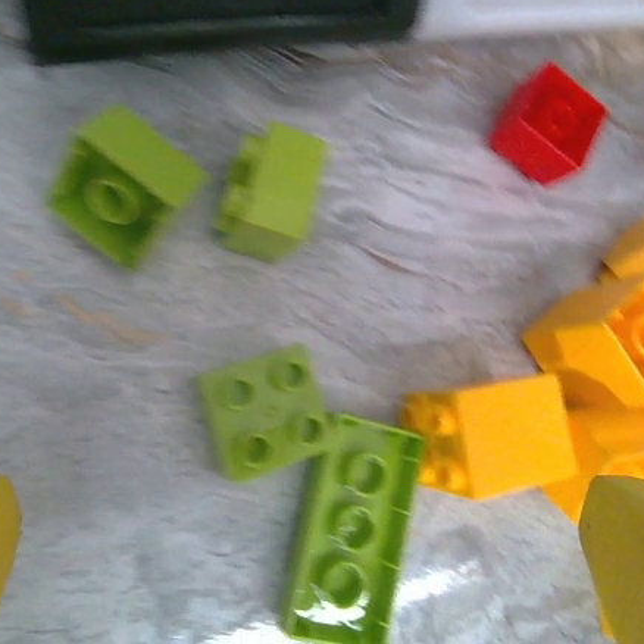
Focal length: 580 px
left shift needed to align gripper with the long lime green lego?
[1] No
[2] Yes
[1] No
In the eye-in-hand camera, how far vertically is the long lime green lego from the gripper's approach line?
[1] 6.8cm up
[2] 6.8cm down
[2] 6.8cm down
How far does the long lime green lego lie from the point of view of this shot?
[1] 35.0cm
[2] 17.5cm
[2] 17.5cm
